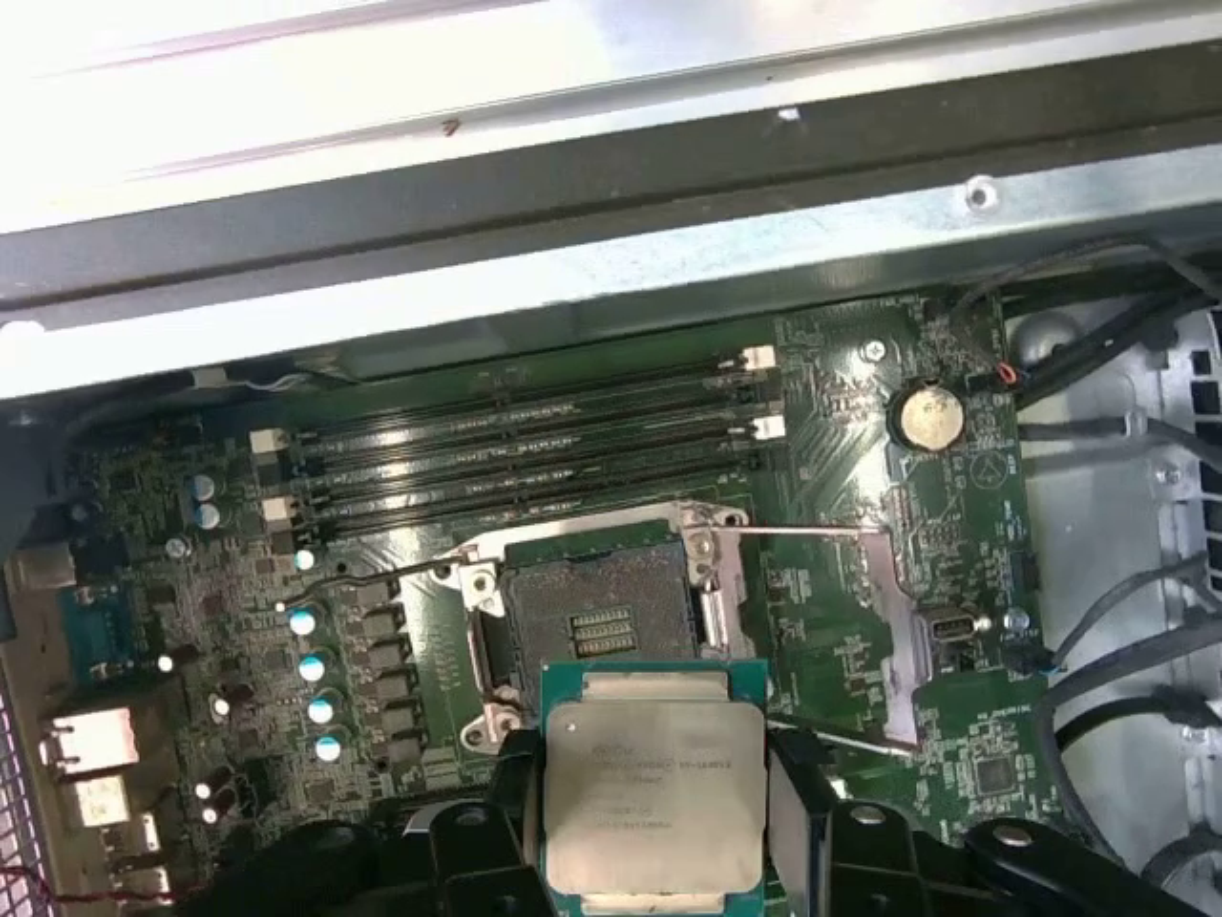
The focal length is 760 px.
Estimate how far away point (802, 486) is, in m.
0.245
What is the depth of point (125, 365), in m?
0.090
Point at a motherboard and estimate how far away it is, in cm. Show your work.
Location: (350, 572)
Opposite edges: (77, 681), (1031, 555)
Size in the image = sqrt((1031 - 77)**2 + (681 - 555)**2) = 962 px
True size ~ 30.6 cm
Distance = focal length * true size / size in the image = 760 * 30.6 / 962 = 24.2 cm
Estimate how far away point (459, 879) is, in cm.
9.6
